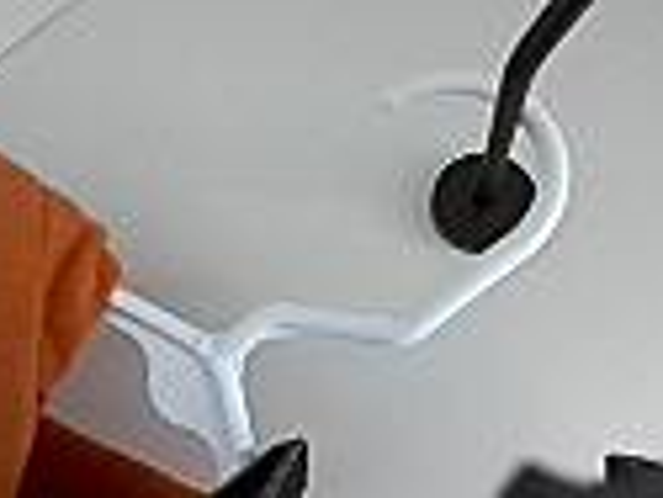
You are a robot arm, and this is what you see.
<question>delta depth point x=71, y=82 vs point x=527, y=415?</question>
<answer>9.4 cm.</answer>
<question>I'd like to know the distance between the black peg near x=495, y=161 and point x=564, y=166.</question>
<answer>6.8 cm.</answer>
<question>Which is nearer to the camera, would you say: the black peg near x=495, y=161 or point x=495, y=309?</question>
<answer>The black peg near x=495, y=161.</answer>
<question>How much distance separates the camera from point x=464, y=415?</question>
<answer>20.6 cm.</answer>
